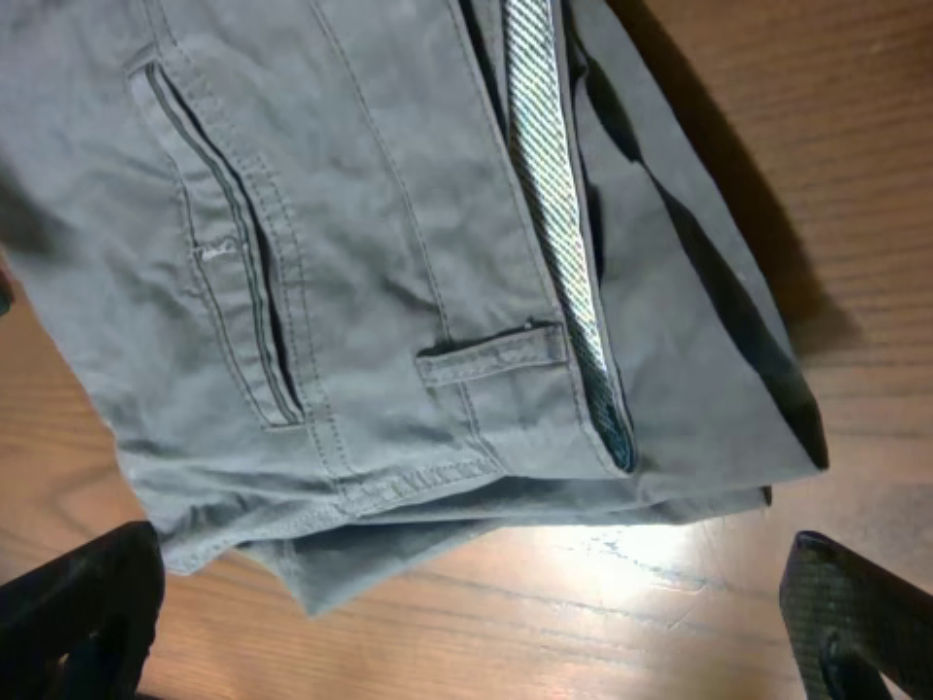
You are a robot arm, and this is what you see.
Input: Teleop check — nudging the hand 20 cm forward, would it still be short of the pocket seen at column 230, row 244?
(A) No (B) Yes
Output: (A) No
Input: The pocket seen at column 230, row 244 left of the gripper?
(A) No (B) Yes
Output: (B) Yes
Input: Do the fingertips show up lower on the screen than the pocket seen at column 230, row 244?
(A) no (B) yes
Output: (B) yes
